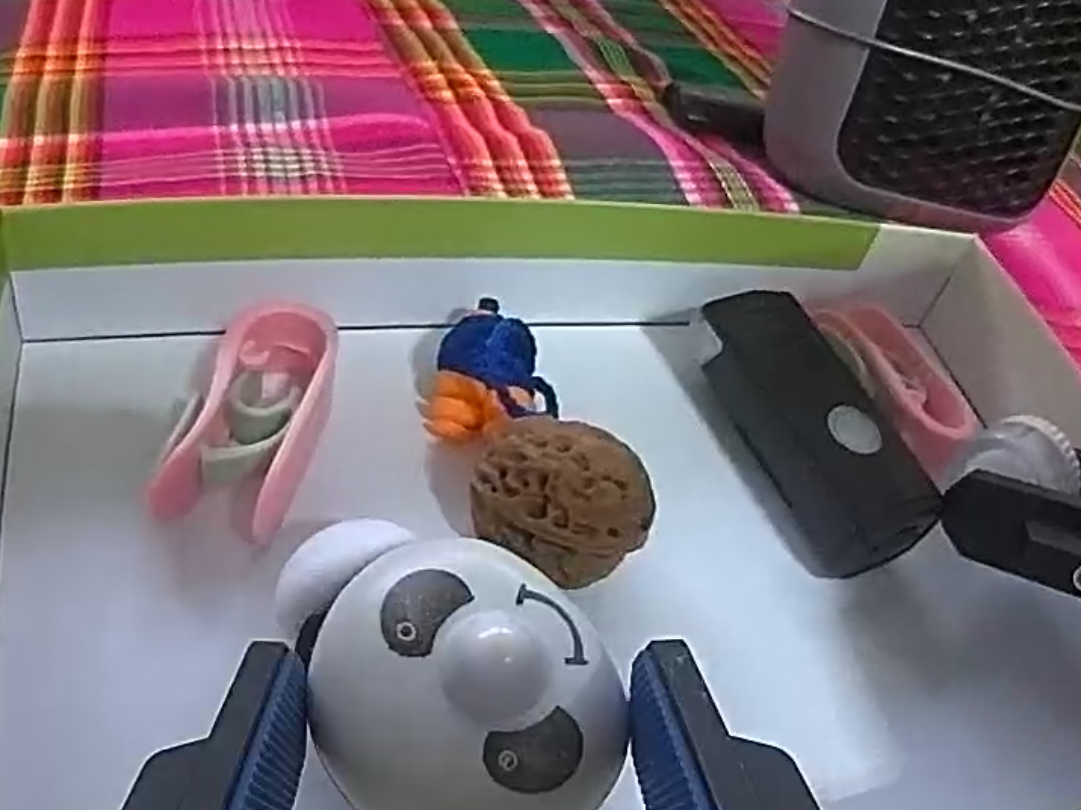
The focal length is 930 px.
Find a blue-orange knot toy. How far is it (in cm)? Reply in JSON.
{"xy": [486, 380], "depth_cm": 17.9}
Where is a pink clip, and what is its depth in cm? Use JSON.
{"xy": [242, 428], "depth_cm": 16.1}
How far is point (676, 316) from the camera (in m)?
0.220
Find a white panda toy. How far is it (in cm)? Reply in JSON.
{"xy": [461, 694], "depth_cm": 11.0}
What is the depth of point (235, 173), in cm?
23.2
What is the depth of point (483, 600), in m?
0.119
